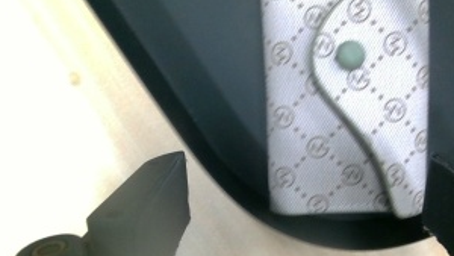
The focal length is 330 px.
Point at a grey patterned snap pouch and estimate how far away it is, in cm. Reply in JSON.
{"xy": [347, 15], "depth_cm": 11.6}
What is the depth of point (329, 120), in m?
0.13
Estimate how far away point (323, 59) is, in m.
0.12
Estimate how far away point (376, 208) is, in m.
0.14
